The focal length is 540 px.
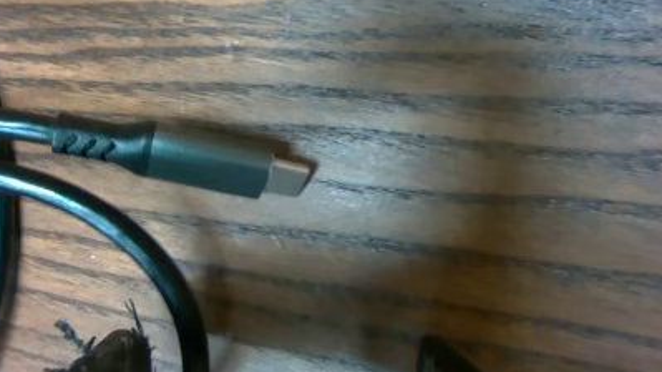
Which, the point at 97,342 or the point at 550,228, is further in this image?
the point at 97,342

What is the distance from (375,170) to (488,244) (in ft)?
0.076

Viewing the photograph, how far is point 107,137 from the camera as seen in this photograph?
0.094 metres

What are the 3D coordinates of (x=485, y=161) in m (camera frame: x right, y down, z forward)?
(0.026, -0.004, 0.093)

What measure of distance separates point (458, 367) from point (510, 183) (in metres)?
0.032

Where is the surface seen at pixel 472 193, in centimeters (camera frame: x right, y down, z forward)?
(2.4, 0.1, 9.4)

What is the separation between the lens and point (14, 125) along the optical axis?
0.095 metres

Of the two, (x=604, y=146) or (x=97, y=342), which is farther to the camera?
(x=97, y=342)

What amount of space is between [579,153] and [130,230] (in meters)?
0.079

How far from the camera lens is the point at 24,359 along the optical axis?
0.119 meters

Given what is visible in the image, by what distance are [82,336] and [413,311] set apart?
0.235ft

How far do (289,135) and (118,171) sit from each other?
0.037 meters

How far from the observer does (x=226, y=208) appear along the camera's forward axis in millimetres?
104

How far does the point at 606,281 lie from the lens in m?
0.092

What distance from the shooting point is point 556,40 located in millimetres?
89

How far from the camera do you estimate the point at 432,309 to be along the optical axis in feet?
0.323

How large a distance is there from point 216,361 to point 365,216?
4.3 centimetres

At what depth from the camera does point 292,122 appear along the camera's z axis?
0.324 feet

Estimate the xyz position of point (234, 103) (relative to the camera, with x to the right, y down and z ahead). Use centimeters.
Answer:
(-1.8, -1.6, 10.0)

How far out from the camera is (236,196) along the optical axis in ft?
0.337

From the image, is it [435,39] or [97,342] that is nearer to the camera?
[435,39]
